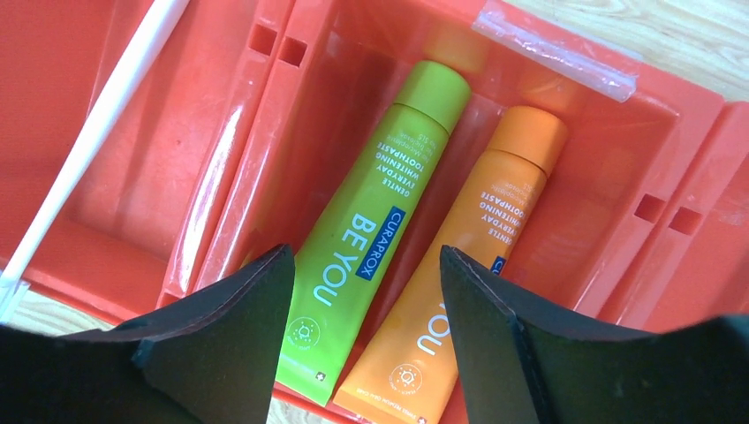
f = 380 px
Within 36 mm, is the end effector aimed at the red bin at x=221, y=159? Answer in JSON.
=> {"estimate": false}
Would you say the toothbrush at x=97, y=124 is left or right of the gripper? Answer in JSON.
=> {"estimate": "left"}
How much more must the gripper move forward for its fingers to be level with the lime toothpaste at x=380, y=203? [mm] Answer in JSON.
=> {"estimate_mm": 16}
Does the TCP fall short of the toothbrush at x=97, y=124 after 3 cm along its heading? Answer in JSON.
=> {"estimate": true}
